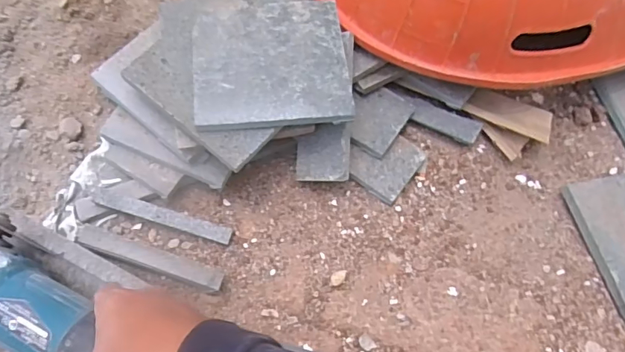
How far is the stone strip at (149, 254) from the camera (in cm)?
48.8
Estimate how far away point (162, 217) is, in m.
0.495
